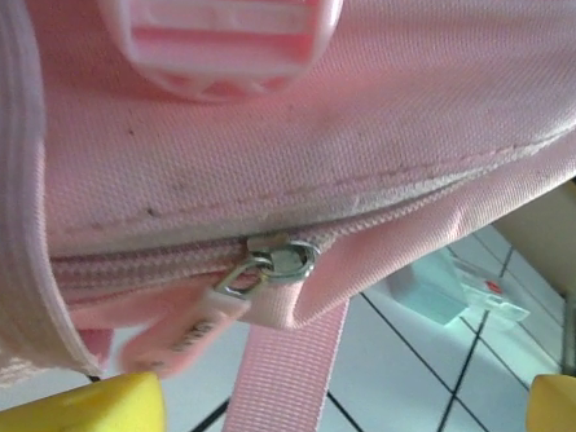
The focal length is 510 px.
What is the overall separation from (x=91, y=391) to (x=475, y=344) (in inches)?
15.38

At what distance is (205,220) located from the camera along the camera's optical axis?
0.073 metres

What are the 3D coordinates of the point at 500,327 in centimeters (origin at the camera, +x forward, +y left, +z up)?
(47.2, -20.3, -10.7)

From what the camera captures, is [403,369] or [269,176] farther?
[403,369]

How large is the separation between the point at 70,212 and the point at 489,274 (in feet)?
1.640

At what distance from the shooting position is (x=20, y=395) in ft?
0.619

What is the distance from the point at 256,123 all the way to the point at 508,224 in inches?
28.63

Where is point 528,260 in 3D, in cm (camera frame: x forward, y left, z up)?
(72.1, -35.3, -6.6)

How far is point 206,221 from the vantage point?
74 millimetres

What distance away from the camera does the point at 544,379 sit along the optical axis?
0.085m

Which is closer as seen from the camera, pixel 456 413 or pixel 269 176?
pixel 269 176

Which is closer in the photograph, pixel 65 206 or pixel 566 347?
pixel 65 206

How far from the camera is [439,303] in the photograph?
39.5 cm

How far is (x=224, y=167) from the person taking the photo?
0.241 feet

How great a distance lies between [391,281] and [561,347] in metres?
0.277

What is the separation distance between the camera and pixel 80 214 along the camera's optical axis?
0.070 metres

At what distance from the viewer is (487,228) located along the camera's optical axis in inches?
26.13
